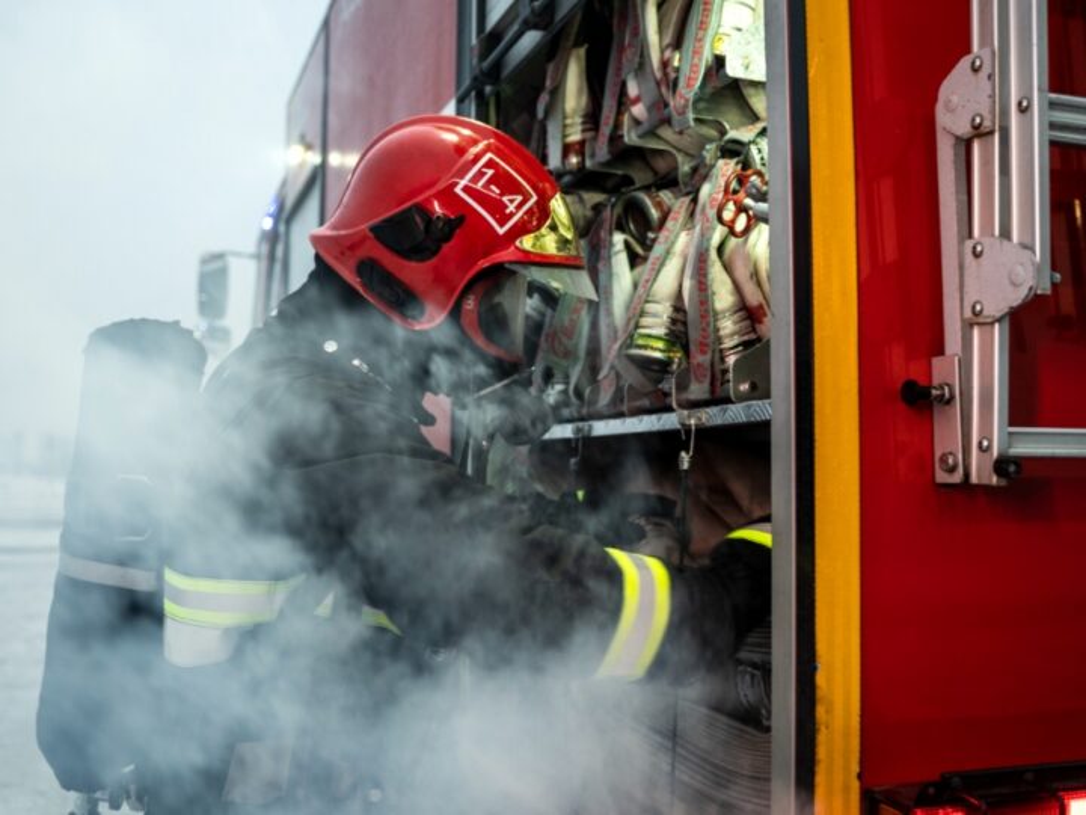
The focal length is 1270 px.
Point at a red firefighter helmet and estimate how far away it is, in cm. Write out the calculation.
Pixel: (448, 219)
Edge pixels: (309, 237), (569, 213)
Span in pixels = √((569 - 309)² + (237 - 213)²) = 261 px
Real span ≈ 33.0 cm
Distance from the camera = focal length · real span / span in pixels = 1270 · 33.0 / 261 = 160.6 cm
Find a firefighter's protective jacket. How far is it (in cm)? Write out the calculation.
Pixel: (386, 542)
Edge pixels: (183, 497), (753, 624)
Span in pixels = √((753 - 183)² + (624 - 497)²) = 584 px
Real span ≈ 62.1 cm
Distance from the camera = focal length · real span / span in pixels = 1270 · 62.1 / 584 = 135.0 cm
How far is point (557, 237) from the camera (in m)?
1.659
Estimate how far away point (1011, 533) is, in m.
1.181
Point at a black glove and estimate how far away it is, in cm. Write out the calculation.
Pixel: (715, 610)
Edge pixels: (668, 679), (757, 544)
Span in pixels = √((757 - 668)² + (679 - 544)²) = 162 px
Real span ≈ 16.9 cm
Distance from the camera = focal length · real span / span in pixels = 1270 · 16.9 / 162 = 132.5 cm
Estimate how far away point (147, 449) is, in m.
1.587
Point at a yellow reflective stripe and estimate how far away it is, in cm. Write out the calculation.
Pixel: (228, 584)
Edge pixels: (166, 581), (296, 584)
Span in pixels = √((296 - 166)² + (584 - 581)²) = 130 px
Real span ≈ 14.2 cm
Distance from the camera = focal length · real span / span in pixels = 1270 · 14.2 / 130 = 138.7 cm
